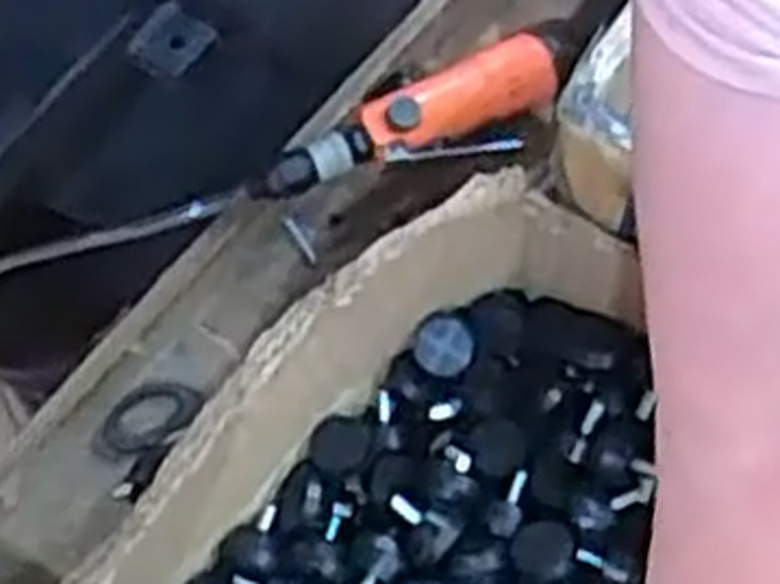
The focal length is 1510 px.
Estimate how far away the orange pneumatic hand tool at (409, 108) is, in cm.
83.2
